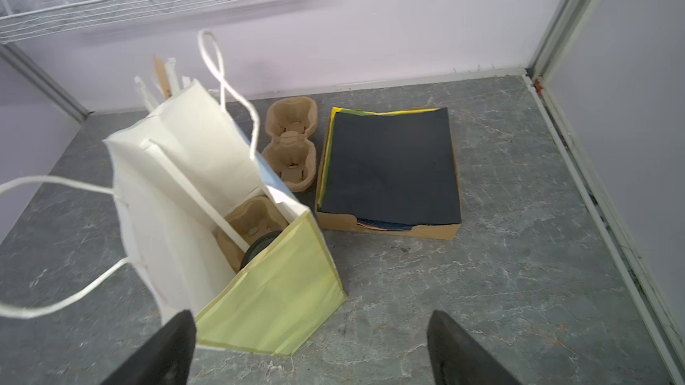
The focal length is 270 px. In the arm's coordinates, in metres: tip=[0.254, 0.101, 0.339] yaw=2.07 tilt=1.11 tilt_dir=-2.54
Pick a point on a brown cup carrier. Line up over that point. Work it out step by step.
Brown cup carrier: at (253, 219)
Spot straight below the gripper: (360, 369)
Offset right in the image ≈ -0.157 m
Offset up in the image ≈ 0.203 m
Image right, in the arm's axes = (cos(yaw), sin(yaw)) = (cos(2.07), sin(2.07)) = (-0.479, 0.878)
Image up, in the arm's axes = (-sin(yaw), cos(yaw)) = (-0.878, -0.479)
Move = offset right × image right + offset up × image up = -0.157 × (-0.479, 0.878) + 0.203 × (-0.878, -0.479) = (-0.103, -0.235) m
Goal = tip + move = (0.254, 0.101) + (-0.103, -0.235) = (0.151, -0.134) m
Distance to move = √((-0.103)² + (-0.235)²) = 0.257 m
Lined up before moving (within 0.02 m)? 0.257 ≥ 0.02, so no
